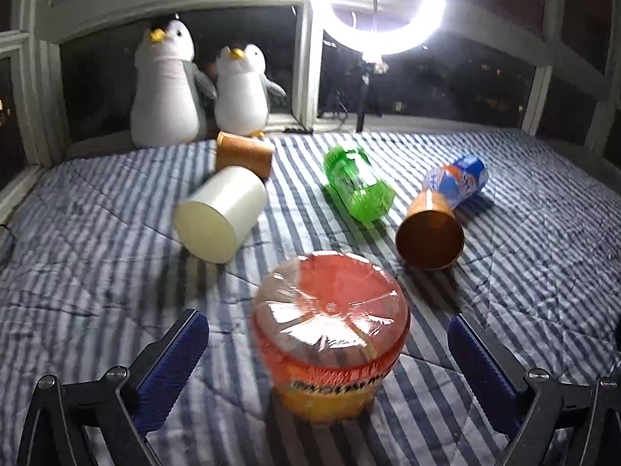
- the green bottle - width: 0.055m.
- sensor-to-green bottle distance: 0.344m.
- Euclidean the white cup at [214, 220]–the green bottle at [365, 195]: 0.175m.
